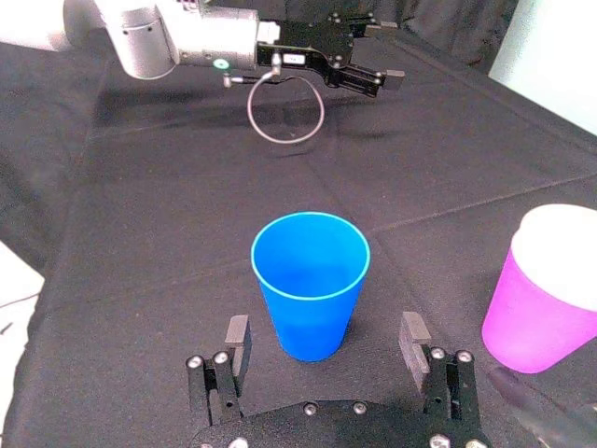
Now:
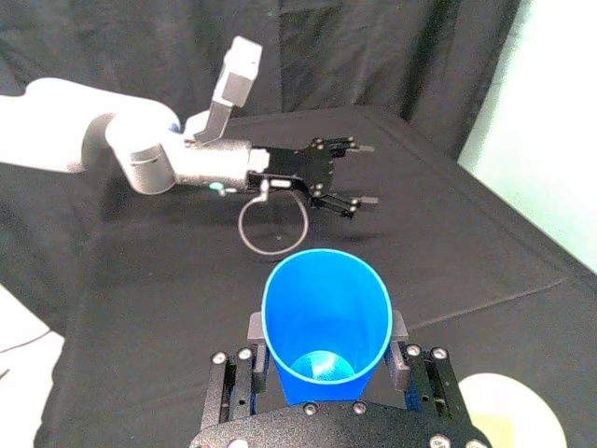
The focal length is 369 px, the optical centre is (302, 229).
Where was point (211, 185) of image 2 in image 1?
[215, 62]
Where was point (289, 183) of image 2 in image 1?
[303, 58]
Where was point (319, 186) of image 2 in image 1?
[338, 57]
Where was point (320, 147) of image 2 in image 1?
[337, 20]
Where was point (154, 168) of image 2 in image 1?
[150, 39]
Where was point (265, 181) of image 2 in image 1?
[276, 55]
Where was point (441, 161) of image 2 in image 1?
[464, 70]
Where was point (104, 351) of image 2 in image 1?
[101, 238]
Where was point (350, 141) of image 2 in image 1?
[370, 17]
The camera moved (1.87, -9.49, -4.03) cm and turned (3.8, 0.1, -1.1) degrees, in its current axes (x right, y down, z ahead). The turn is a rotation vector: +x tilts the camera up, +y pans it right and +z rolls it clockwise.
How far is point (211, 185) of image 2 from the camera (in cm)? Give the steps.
Match in image 1: (215, 62)
Lens distortion: small
With the camera's turn undone = (215, 62) rotated by (-3.8, -0.1, 1.1) degrees = (220, 89)
Disparity in y = 89 − 185 = -96 px
Pixels from centre = 89 − 229 = -140 px
Depth = (focal length × move down − pixels from centre × move ahead) / disparity = (369 × (-9.49) − (-140) × (-4.03)) / (-96) = (-3501.81 − 564.2) / (-96) = -4066.01 / (-96) = 42.4 cm
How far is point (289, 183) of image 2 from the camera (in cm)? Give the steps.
Match in image 1: (303, 58)
Lens distortion: small
With the camera's turn undone = (303, 58) rotated by (-3.8, -0.1, 1.1) degrees = (305, 87)
Disparity in y = 87 − 183 = -96 px
Pixels from centre = 87 − 229 = -142 px
Depth = (focal length × move down − pixels from centre × move ahead) / disparity = (369 × (-9.49) − (-142) × (-4.03)) / (-96) = (-3501.81 − 572.26) / (-96) = -4074.07 / (-96) = 42.4 cm
